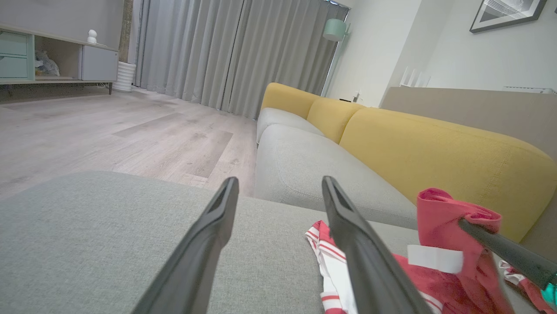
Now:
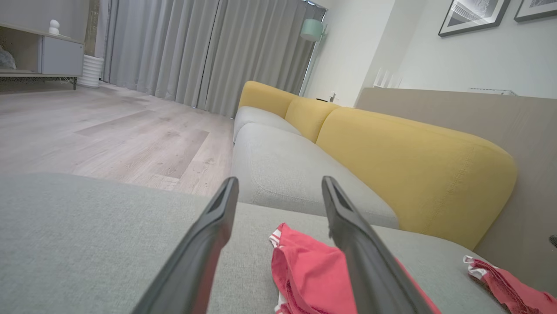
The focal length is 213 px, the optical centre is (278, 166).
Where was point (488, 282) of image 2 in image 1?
[526, 288]
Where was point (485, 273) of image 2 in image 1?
[523, 278]
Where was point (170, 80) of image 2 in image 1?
[196, 84]
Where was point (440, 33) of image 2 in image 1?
[472, 29]
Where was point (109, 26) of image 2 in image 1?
[140, 34]
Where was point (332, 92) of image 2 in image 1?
[356, 92]
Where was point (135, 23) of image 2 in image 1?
[164, 30]
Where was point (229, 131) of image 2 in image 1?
[252, 132]
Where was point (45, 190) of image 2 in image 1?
[104, 187]
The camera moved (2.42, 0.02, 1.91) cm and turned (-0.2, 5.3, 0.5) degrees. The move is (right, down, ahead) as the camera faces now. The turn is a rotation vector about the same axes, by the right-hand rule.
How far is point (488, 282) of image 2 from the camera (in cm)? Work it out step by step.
Match in image 1: (526, 288)
Lens distortion: too large to triangulate
Depth by eye ≈ 35.2 cm
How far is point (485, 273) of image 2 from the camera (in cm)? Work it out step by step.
Match in image 1: (523, 278)
Lens distortion: too large to triangulate
Depth by eye ≈ 36.1 cm
